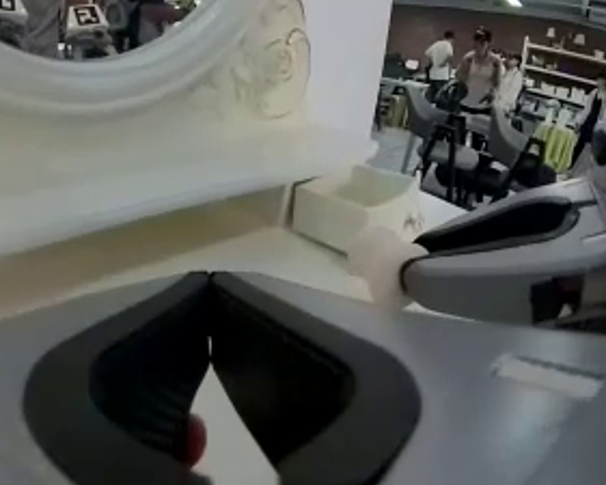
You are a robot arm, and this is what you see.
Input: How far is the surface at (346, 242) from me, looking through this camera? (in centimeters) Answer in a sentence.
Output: Measured from the camera, the surface at (346, 242) is 38.0 cm away.
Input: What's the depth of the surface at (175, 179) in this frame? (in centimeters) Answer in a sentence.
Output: Measured from the camera, the surface at (175, 179) is 27.8 cm away.
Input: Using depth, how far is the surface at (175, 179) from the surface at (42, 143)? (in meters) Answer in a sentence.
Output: In the real scene, the surface at (175, 179) and the surface at (42, 143) are separated by 0.137 m, point to point.
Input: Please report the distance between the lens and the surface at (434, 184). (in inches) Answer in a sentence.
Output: Along the camera's viewing axis, the surface at (434, 184) is 105.2 in out.
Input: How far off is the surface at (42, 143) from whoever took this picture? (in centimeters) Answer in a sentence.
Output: The surface at (42, 143) lies at roughly 23.1 cm from the camera.
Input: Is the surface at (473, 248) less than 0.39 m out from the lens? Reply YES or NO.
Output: YES
